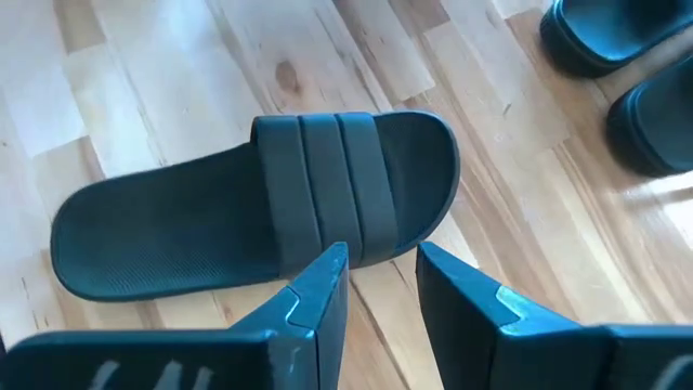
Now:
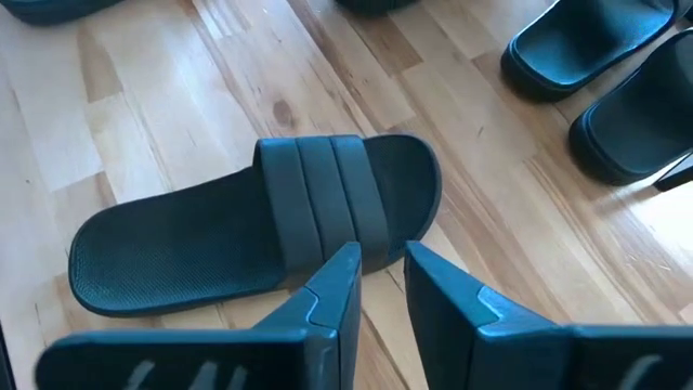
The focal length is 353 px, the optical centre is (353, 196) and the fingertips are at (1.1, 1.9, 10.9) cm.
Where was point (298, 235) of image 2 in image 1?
[296, 226]
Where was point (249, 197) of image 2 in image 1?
[246, 177]
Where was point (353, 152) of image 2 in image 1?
[362, 133]
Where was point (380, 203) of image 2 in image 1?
[389, 191]
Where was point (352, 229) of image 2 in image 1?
[356, 220]
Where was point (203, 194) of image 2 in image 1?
[195, 172]
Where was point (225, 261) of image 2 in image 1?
[219, 248]
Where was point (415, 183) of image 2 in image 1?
[429, 171]
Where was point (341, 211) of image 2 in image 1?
[345, 202]
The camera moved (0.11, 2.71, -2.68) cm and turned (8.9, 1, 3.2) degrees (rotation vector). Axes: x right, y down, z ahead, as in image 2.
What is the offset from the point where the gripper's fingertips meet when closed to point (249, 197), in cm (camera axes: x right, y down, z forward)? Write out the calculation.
Match in image 1: (246, 177)
Lens distortion: small
Corrected for the turn = (246, 177) rotated by (-8.9, -1, -3.2) degrees = (239, 238)
Disparity in y = 238 - 197 = 41 px
Pixels from centre = 238 - 196 = 42 px
Depth = (focal length * move down - pixels from centre * move ahead) / disparity = (353 * 2.71 - 42 * (-2.68)) / 41 = (956.63 - (-112.56)) / 41 = 1069.19 / 41 = 26.1 cm
Right of the camera = (x - centre x) * depth / focal length = (249 - 353) * 26.1 / 353 = -7.7 cm
Down from the camera = (y - centre y) * depth / focal length = (197 - 196) * 26.1 / 353 = 0.1 cm
From the fingertips = (right, down, depth) - fingertips = (-7.7, 0.1, 26.1) - (1.1, 1.9, 10.9) = (-8.8, -1.8, 15.2) cm
Would the fingertips close on that exact spot? no
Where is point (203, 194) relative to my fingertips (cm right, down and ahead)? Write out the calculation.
Match in image 1: (195, 172)
Lens distortion: small
Corrected for the turn = (195, 172) rotated by (-8.9, -1, -3.2) degrees = (187, 236)
Disparity in y = 236 - 194 = 42 px
Pixels from centre = 236 - 196 = 40 px
Depth = (focal length * move down - pixels from centre * move ahead) / disparity = (353 * 2.71 - 40 * (-2.68)) / 42 = (956.63 - (-107.2)) / 42 = 1063.83 / 42 = 25.3 cm
Right of the camera = (x - centre x) * depth / focal length = (203 - 353) * 25.3 / 353 = -10.8 cm
Down from the camera = (y - centre y) * depth / focal length = (194 - 196) * 25.3 / 353 = -0.1 cm
From the fingertips = (right, down, depth) - fingertips = (-10.8, -0.1, 25.3) - (1.1, 1.9, 10.9) = (-11.9, -2.0, 14.4) cm
Would the fingertips close on that exact spot? no
